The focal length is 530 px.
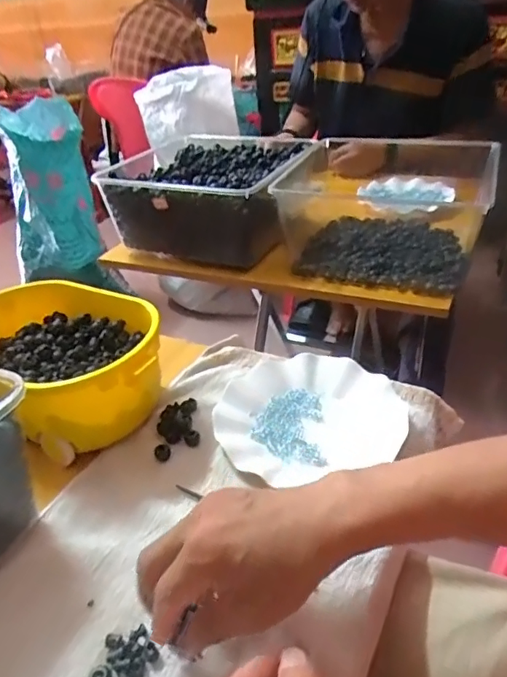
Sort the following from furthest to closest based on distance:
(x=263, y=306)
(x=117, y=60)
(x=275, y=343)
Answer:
(x=117, y=60), (x=275, y=343), (x=263, y=306)

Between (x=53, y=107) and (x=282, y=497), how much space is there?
1.646m

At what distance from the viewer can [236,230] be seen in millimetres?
843

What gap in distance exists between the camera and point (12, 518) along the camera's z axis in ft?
1.414

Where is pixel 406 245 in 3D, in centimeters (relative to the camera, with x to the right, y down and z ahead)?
(28.1, -17.1, 97.1)

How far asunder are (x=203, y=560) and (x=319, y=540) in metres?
0.069

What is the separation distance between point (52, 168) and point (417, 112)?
0.961 meters

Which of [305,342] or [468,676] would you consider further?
[305,342]

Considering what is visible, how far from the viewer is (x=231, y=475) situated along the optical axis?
485 mm

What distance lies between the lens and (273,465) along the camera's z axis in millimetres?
488

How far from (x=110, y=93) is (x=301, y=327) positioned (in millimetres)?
1121

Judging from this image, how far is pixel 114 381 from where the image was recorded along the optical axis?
18.56 inches

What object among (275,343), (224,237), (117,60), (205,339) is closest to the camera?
(224,237)

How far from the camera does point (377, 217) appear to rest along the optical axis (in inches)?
38.64

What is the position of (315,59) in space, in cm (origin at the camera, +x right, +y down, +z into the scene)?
(14.8, -66.1, 125.0)

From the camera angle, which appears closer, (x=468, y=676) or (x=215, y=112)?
(x=468, y=676)

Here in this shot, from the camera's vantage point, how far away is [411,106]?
1.341 meters

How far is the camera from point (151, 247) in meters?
0.938

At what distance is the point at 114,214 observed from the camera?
90.5 centimetres

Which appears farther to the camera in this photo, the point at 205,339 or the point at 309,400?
the point at 205,339

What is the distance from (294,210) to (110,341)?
1.895 feet

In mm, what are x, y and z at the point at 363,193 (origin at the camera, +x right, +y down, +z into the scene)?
(222, -293, 1070)

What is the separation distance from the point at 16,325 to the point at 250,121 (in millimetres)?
1360
